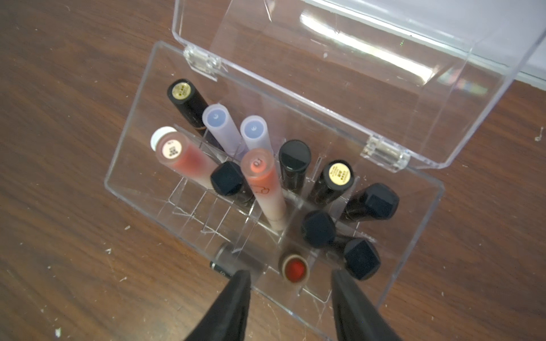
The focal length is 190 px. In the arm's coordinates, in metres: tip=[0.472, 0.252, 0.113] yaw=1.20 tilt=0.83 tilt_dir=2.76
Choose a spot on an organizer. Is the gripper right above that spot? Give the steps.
Organizer: pixel (382, 87)
Spot straight below the gripper: (280, 264)
Offset right in the picture ≈ 0.125 m
Offset up in the picture ≈ 0.192 m
Picture right, in the arm's axes = (cos(yaw), sin(yaw)) = (cos(1.20), sin(1.20)) = (0.362, 0.932)
Picture up, in the arm's axes = (-sin(yaw), cos(yaw)) = (-0.932, 0.362)
Move = offset right · picture right + offset up · picture up = 0.125 · (0.362, 0.932) + 0.192 · (-0.932, 0.362) = (-0.134, 0.186) m
Target = tip + move = (0.472, 0.252) + (-0.134, 0.186) = (0.338, 0.438) m
Length of the move = √((-0.134)² + 0.186²) = 0.229 m
Lined up (within 0.02 m)? 0.229 ≥ 0.02, so no
